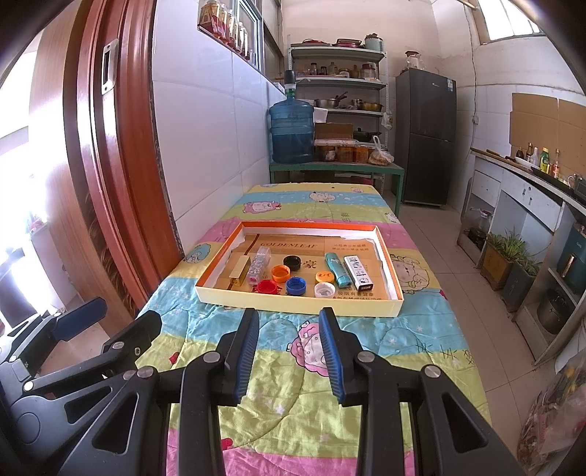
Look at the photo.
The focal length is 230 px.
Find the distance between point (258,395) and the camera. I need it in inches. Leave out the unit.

8.1

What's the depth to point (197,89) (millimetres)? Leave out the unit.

412

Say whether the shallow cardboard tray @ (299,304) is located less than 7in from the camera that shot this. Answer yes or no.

No

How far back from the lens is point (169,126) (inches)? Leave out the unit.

13.9

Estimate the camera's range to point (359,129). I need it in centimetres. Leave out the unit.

214.4

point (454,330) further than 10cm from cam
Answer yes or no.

Yes

